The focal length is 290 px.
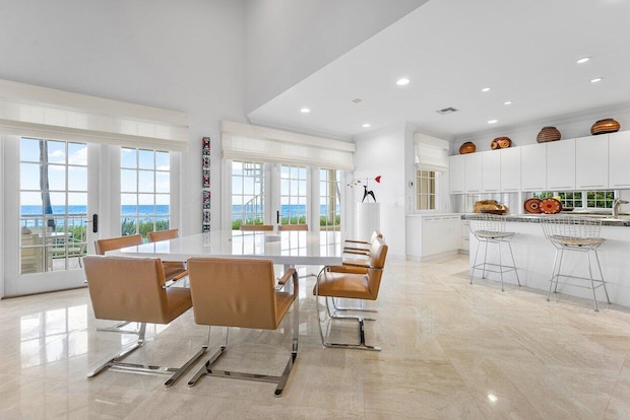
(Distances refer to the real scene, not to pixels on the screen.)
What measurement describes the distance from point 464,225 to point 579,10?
4.44 meters

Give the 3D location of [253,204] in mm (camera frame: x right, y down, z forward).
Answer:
(-1085, -97, 5161)

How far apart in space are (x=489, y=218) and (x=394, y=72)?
7.64 feet

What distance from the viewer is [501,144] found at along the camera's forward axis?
5710 mm

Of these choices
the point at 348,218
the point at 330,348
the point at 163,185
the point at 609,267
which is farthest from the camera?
the point at 348,218

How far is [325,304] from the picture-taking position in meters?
3.13

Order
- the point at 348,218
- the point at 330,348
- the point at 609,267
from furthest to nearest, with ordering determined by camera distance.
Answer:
the point at 348,218 > the point at 609,267 > the point at 330,348

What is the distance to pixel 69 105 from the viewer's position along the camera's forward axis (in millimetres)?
3482

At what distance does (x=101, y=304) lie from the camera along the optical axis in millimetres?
1776

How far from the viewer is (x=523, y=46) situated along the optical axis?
9.12 ft

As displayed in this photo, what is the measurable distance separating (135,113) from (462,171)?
6.05m

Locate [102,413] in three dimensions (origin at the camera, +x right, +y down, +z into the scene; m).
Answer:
(-1.09, 1.04, 1.49)

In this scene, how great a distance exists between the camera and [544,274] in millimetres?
3617

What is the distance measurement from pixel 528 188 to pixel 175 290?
19.4ft

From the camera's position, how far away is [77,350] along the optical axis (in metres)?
2.14

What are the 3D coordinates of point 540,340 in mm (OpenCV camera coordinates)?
(1778, 1032, 2303)

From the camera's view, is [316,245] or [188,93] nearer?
[316,245]

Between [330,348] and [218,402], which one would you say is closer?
[218,402]

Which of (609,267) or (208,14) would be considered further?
(208,14)

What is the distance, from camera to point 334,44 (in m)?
3.09

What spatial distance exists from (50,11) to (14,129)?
4.85 ft

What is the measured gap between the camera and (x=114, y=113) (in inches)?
148

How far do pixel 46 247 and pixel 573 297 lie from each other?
247 inches
